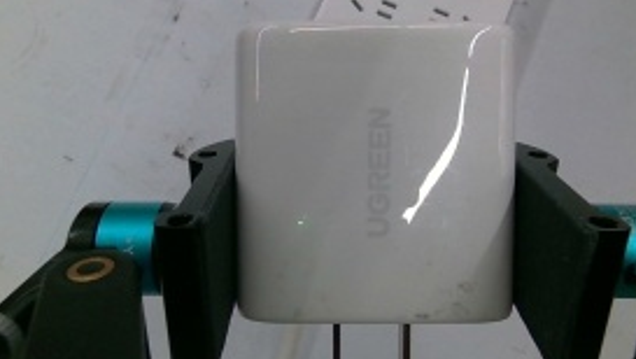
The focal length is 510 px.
The camera is separated from the white charger @ <371, 173> by 9.1 cm.
The camera is separated from the surface at <448, 127> by 9.1 cm.
The camera is separated from the surface at <399, 217> by 9.1 cm.
The camera is separated from the surface at <588, 106> by 26.9 cm.
The camera is separated from the surface at <241, 325> by 25.0 cm.
The camera is separated from the surface at <117, 138> by 26.6 cm.
From the viewpoint of this photo, the surface at <264, 350> is 24.8 cm away.
The 3D distance between the surface at <448, 127> and the white charger @ <371, 173> comes to 1.6 cm.
